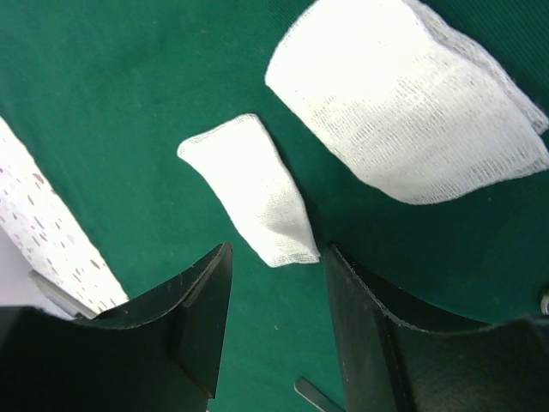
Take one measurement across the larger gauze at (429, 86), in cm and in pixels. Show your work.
Actual span ≈ 4.8 cm
Edge pixels: (350, 169), (473, 41)
Apparent span = √((473 − 350)² + (169 − 41)²) = 178 px
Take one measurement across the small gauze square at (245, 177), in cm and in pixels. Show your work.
Actual span ≈ 7.2 cm
Edge pixels: (212, 129), (305, 263)
Apparent span = √((305 − 212)² + (263 − 129)²) = 163 px
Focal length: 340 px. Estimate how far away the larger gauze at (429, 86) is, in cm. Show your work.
Distance = focal length × actual span / apparent span = 340 × 4.8 / 178 = 9.2 cm
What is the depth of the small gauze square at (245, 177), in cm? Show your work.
Distance = focal length × actual span / apparent span = 340 × 7.2 / 163 = 15.0 cm
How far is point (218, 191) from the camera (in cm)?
16.2
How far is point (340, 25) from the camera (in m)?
0.091
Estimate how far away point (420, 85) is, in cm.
8.7
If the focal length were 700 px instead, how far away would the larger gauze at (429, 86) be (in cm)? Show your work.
Distance = focal length × actual span / apparent span = 700 × 4.8 / 178 = 18.9 cm
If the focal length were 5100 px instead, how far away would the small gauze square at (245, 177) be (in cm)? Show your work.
Distance = focal length × actual span / apparent span = 5100 × 7.2 / 163 = 225.3 cm
